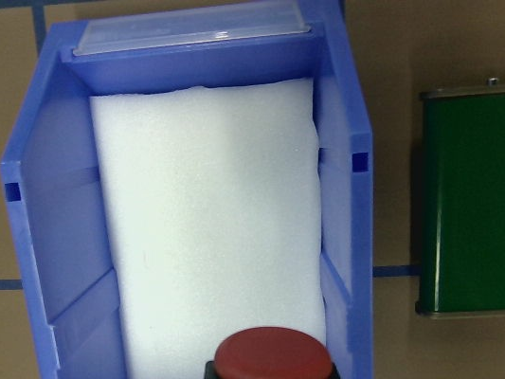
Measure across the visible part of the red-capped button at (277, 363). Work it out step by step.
Actual size ~ 3.9 cm
Edges: (214, 363), (332, 363)
Size in the image = 332 - 214 = 118 px
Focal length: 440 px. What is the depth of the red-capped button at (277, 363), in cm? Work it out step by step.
Depth = focal length * actual size / size in the image = 440 * 3.9 / 118 = 14.5 cm
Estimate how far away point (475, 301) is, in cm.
31.8
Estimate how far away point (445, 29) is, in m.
0.346
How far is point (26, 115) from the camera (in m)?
0.264
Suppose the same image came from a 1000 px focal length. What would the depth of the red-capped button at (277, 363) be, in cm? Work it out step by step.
Depth = focal length * actual size / size in the image = 1000 * 3.9 / 118 = 33.1 cm
